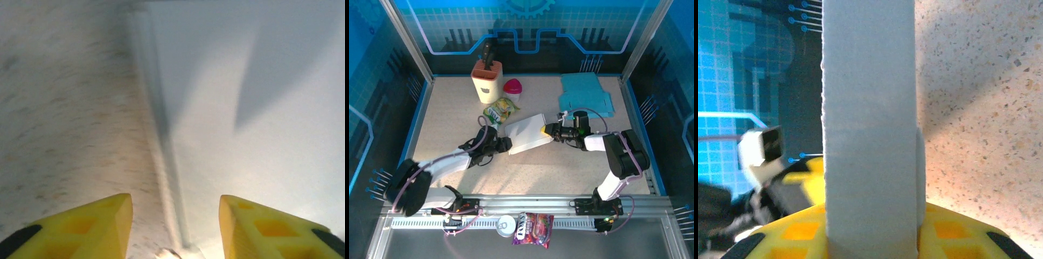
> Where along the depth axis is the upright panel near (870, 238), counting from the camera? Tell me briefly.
Looks like 6.3 centimetres.
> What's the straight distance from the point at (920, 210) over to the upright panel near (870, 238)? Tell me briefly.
Around 1.8 centimetres.
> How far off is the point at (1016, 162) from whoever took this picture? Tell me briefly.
About 12.2 centimetres from the camera.
